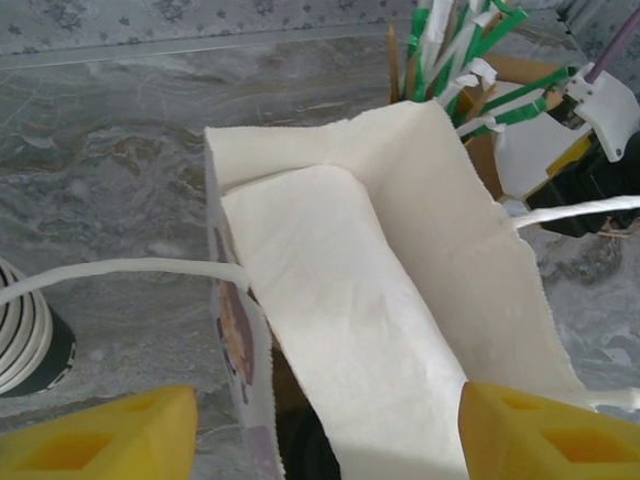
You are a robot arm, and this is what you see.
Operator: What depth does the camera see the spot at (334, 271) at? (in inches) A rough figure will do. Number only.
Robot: 8
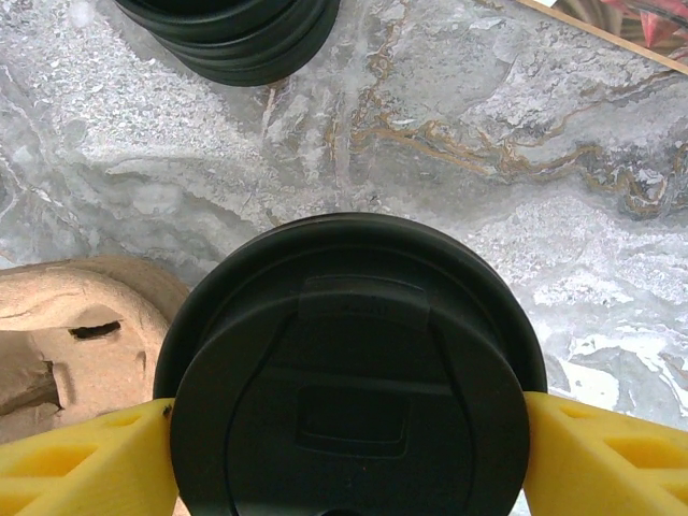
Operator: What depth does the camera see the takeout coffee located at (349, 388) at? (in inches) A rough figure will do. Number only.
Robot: 3
